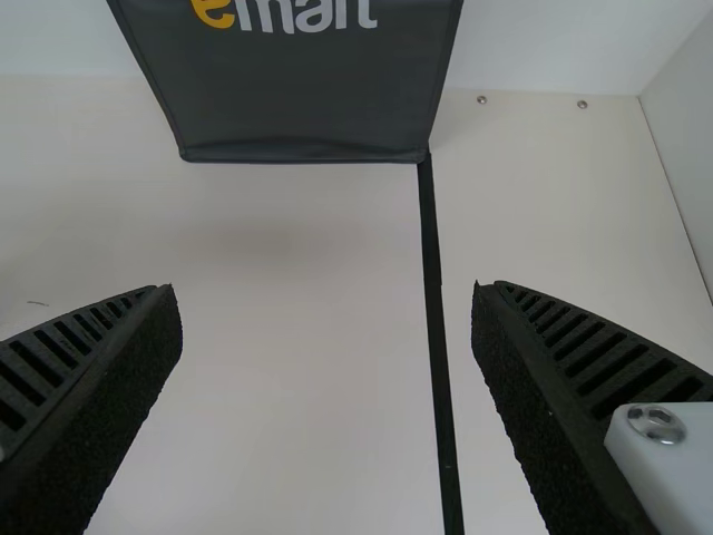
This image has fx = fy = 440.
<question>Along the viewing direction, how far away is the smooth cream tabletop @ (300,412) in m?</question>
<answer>0.409 meters</answer>
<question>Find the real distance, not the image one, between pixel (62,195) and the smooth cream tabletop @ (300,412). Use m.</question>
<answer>0.370 meters</answer>
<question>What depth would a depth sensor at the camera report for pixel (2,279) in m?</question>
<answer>0.452 meters</answer>
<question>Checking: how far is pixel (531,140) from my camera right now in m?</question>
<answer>0.567 meters</answer>
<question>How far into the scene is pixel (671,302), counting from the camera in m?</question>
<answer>0.479 meters</answer>
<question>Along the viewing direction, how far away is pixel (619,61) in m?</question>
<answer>0.563 meters</answer>
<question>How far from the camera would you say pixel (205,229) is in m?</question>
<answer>0.488 meters</answer>
